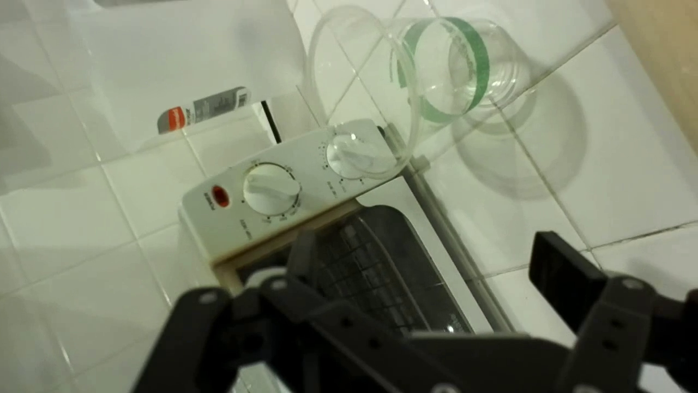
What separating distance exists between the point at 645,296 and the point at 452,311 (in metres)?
0.23

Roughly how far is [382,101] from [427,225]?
0.13 meters

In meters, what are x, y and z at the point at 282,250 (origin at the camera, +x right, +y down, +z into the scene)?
(-0.051, 0.040, 0.301)

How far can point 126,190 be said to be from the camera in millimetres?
512

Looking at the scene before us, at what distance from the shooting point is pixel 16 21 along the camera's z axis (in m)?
0.54

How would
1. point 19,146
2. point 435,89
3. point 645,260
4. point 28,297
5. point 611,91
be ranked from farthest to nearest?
point 19,146, point 28,297, point 435,89, point 645,260, point 611,91

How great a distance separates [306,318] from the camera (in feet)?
0.31

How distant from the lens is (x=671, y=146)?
217mm

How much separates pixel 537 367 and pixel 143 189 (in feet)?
1.75

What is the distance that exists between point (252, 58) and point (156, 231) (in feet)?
0.82

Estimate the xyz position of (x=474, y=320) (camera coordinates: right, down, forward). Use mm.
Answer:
(104, 103, 336)

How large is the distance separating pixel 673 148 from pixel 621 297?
0.517 ft

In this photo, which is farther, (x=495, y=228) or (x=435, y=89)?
(x=495, y=228)

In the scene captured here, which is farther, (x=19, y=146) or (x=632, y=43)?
(x=19, y=146)

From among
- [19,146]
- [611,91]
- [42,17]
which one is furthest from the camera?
[42,17]

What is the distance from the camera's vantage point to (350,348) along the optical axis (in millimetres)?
83

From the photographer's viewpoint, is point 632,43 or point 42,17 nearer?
point 632,43

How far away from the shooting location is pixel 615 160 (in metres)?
0.24

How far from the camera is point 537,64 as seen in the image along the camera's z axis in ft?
0.84

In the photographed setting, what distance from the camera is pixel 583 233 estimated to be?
0.28m

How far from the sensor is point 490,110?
0.29m

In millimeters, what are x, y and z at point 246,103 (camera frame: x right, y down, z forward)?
(-119, -108, 460)
